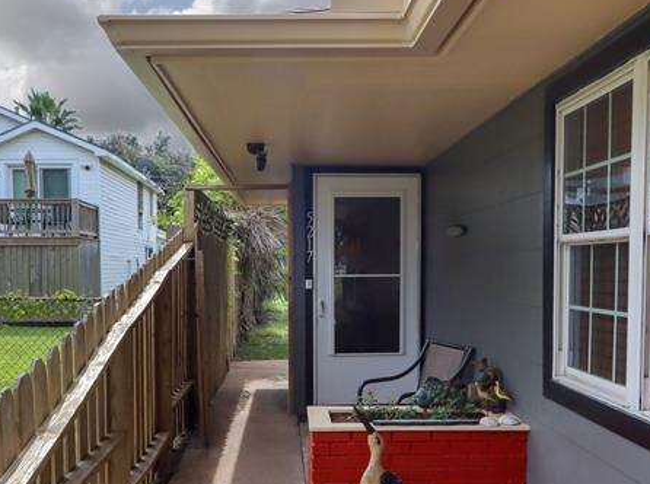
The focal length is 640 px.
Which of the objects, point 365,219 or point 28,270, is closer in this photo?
point 365,219

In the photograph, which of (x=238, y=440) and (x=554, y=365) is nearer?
(x=554, y=365)

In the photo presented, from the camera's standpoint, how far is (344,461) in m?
3.21

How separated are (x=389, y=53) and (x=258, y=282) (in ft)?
35.1

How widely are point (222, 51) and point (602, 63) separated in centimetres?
152

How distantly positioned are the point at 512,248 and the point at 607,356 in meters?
1.06

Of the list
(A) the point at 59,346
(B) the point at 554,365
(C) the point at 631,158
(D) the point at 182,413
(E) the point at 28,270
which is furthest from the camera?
(E) the point at 28,270

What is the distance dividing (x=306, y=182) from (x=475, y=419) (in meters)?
2.76

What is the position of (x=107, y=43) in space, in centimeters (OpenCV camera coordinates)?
(-91, -81, 265)

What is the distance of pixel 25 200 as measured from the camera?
44.4 feet

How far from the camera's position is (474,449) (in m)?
3.36

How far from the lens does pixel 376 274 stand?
563 cm

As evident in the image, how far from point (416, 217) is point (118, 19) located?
3589 millimetres

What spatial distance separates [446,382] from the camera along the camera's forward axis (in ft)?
14.1

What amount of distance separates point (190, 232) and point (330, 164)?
1.37m

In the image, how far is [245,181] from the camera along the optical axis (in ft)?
21.7

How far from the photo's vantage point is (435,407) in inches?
147

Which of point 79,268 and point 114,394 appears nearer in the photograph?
point 114,394

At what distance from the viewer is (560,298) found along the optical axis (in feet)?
10.4

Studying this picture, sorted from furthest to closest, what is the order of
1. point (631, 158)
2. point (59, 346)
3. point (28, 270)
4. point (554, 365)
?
point (28, 270) > point (554, 365) > point (631, 158) > point (59, 346)

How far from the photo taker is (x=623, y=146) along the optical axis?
2735 mm

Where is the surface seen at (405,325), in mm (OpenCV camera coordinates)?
(672, 746, 5640)

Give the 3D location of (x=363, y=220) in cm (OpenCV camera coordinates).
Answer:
(30, -16, 567)
